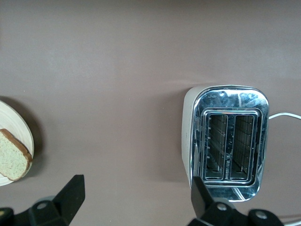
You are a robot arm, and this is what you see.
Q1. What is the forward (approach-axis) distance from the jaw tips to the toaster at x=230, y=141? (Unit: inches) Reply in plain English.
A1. The toaster at x=230, y=141 lies ahead of the gripper tips, along the gripper axis, by 7.8 inches.

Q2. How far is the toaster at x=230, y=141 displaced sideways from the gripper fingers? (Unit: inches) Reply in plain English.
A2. I need to move sideways to line up with the toaster at x=230, y=141, and the move is 6.8 inches to the right.

